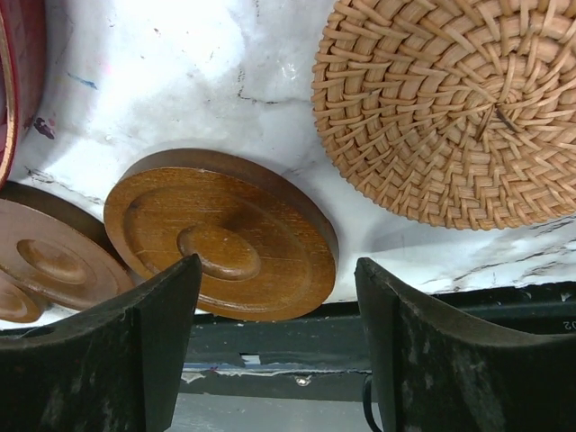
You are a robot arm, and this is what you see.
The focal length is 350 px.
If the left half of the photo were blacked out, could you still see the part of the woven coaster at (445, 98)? Yes
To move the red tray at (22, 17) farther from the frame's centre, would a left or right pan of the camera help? Right
